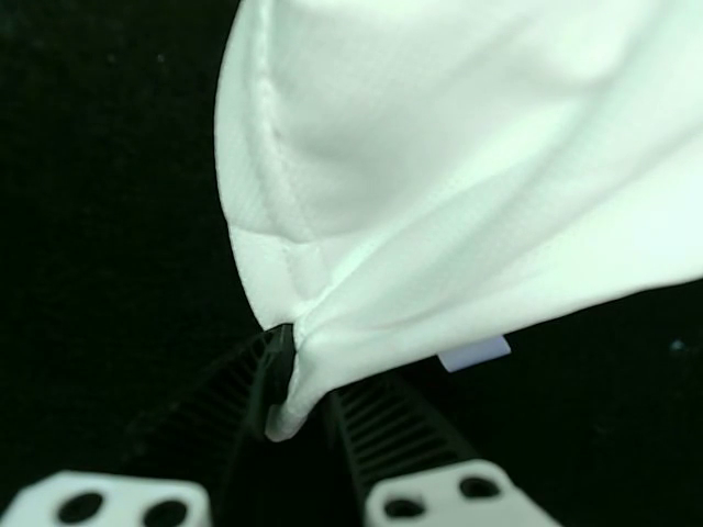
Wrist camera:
**Please tell me the depth of the white shirt at (461, 165) as seen from the camera. Answer in a sentence.**
The white shirt at (461, 165) sits about 13 centimetres away.

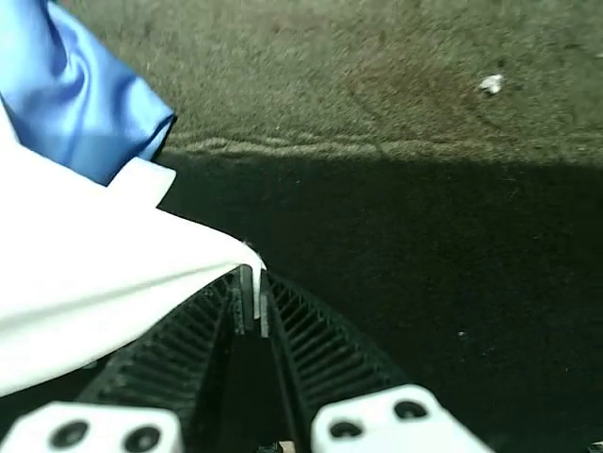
**Please tell me the depth of the spot at (57, 114) as seen from the camera. Answer in a sentence.**
The spot at (57, 114) sits about 22 centimetres away.

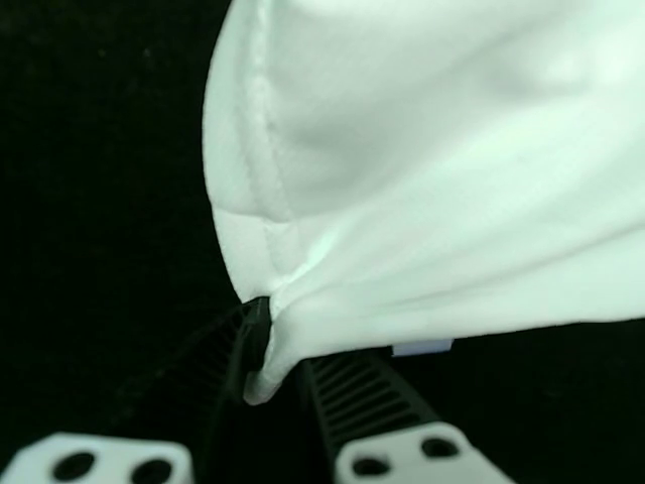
**Please tell me the depth of the white shirt at (423, 182) as seen from the camera. Answer in a sentence.**
The white shirt at (423, 182) sits about 13 centimetres away.

